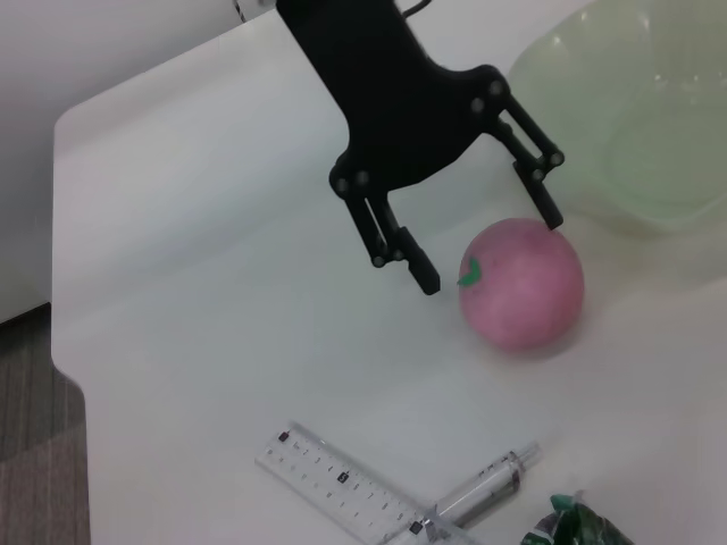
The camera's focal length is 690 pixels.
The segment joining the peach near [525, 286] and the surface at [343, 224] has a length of 18 centimetres.
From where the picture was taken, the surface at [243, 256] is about 49 centimetres away.
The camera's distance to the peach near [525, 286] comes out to 33 centimetres.
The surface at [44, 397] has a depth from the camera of 161 centimetres.
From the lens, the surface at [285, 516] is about 34 centimetres away.
